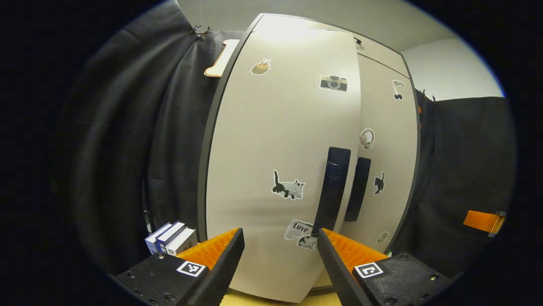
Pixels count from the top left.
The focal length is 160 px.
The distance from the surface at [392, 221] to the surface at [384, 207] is 7 centimetres.
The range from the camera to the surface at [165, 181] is 58 centimetres.
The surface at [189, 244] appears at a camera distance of 40 centimetres.
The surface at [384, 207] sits 27 centimetres from the camera.
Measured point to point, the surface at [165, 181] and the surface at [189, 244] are 34 centimetres apart.
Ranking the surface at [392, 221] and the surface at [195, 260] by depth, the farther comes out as the surface at [392, 221].
